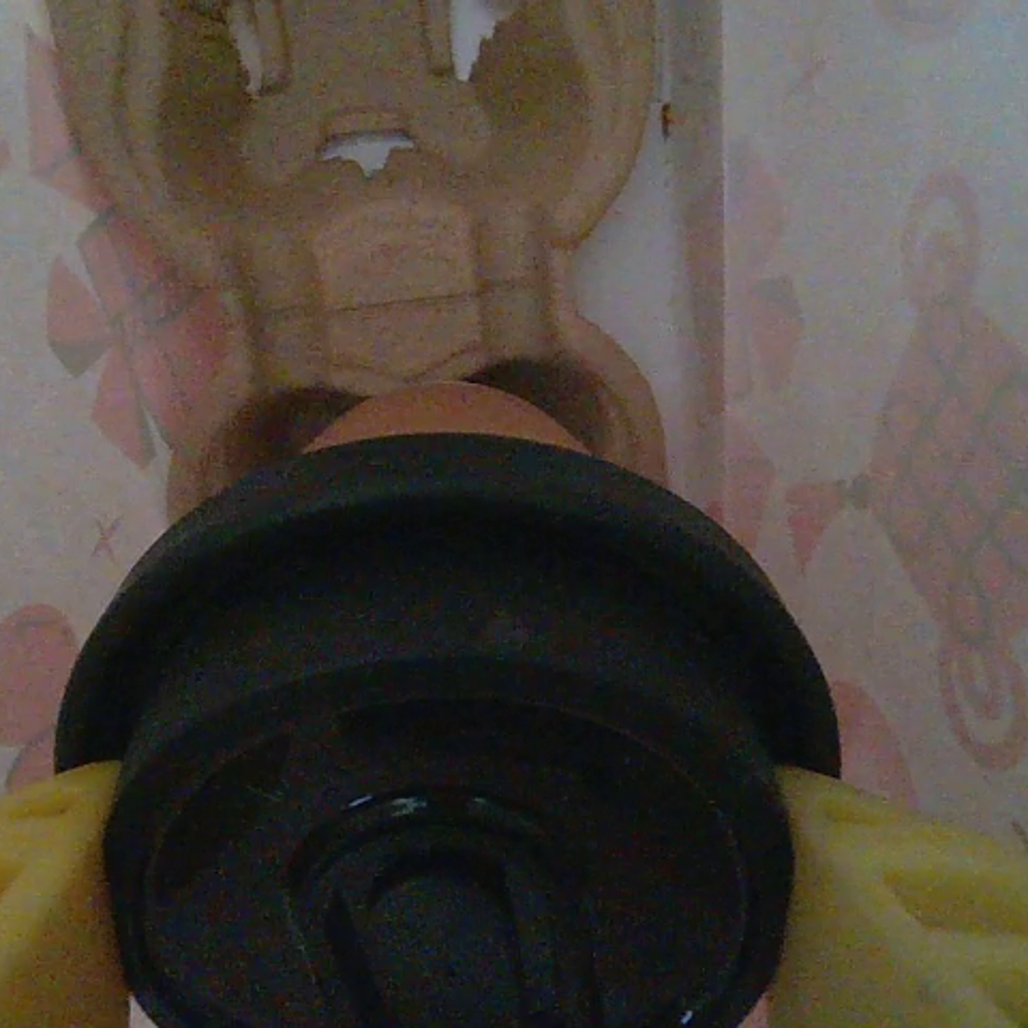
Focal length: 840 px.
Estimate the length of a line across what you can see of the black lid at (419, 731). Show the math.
True size ≈ 8.2 cm
Endpoints: (58, 731), (836, 731)
Size in pixels = 836 - 58 = 778 px
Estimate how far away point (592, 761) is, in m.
0.071
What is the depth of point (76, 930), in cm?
7.5
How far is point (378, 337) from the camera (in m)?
0.166
